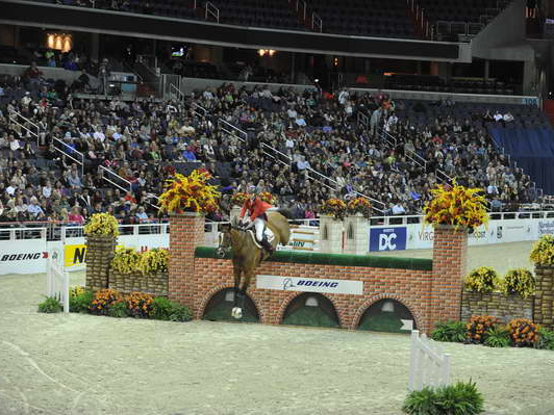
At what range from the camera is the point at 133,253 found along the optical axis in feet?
77.9

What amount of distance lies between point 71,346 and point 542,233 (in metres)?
30.2

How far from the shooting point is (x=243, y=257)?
2218 cm

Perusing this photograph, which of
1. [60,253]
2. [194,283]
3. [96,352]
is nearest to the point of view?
[96,352]

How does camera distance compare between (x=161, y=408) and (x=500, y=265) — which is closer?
(x=161, y=408)

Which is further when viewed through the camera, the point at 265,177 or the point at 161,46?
the point at 161,46

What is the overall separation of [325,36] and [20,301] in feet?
105

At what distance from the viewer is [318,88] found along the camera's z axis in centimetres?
5467

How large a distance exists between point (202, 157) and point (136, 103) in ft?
13.7

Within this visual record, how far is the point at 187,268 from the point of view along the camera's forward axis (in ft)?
75.5

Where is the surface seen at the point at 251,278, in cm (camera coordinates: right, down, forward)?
(-53, 148, 2272)

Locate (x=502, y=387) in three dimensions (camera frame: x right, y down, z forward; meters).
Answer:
(3.57, 2.85, 17.18)

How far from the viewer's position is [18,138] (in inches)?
1434

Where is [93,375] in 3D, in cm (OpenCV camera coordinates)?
(-295, 271, 1747)

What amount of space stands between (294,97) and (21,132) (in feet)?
56.7

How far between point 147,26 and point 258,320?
2789 centimetres

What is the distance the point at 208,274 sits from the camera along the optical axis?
2299 cm

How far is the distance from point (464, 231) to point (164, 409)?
827cm

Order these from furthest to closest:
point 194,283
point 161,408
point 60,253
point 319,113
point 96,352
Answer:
point 319,113, point 60,253, point 194,283, point 96,352, point 161,408

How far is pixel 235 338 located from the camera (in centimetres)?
2112

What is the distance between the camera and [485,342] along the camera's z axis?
20646mm

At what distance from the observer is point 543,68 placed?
207 ft

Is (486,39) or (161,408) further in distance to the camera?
(486,39)
